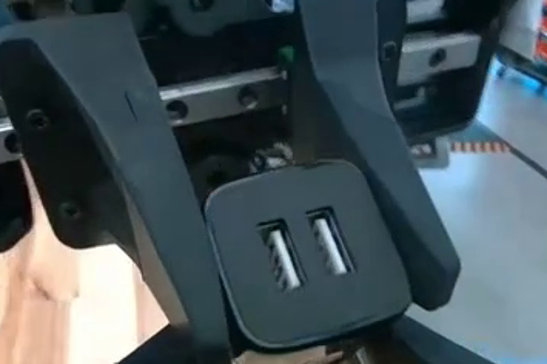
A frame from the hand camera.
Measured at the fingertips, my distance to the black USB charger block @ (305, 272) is 0.03 metres.
